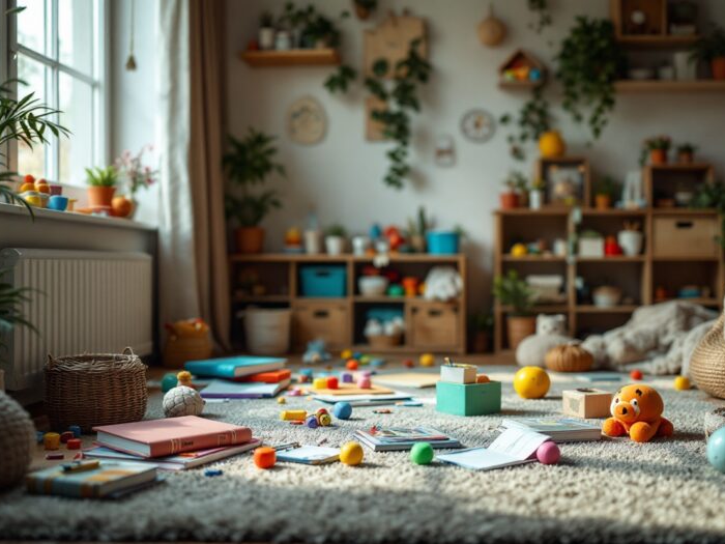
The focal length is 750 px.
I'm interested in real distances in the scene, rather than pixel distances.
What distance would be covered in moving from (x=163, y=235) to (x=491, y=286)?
2292 millimetres

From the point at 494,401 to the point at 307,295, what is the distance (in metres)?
2.54

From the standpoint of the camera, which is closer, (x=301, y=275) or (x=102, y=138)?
(x=102, y=138)

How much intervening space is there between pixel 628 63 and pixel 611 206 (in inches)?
39.5

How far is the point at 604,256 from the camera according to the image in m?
4.99

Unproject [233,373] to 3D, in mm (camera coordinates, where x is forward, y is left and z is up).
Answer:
(3451, 589, -464)

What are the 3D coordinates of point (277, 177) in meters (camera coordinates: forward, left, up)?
(5.44, 0.62, 0.68)

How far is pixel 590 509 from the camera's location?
1.67m

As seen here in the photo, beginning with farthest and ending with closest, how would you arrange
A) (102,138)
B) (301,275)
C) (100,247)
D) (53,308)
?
(301,275)
(102,138)
(100,247)
(53,308)

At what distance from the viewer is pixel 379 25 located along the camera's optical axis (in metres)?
5.32

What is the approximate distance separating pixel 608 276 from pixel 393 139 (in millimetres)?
1804

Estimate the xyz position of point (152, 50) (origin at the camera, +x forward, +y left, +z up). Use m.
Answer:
(4.54, 1.26, 1.33)

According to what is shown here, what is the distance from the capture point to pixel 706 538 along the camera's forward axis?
149cm

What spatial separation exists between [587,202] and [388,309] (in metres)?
1.53

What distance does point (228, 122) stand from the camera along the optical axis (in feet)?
17.9

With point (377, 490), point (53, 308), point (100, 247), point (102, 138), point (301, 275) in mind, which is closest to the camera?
point (377, 490)

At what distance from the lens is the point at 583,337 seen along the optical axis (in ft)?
16.7

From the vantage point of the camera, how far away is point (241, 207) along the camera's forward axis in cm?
525

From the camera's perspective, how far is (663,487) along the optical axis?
183cm

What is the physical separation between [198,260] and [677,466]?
3.27 m

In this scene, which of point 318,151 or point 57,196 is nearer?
point 57,196

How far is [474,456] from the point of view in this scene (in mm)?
2101

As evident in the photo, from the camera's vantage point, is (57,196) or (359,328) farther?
(359,328)
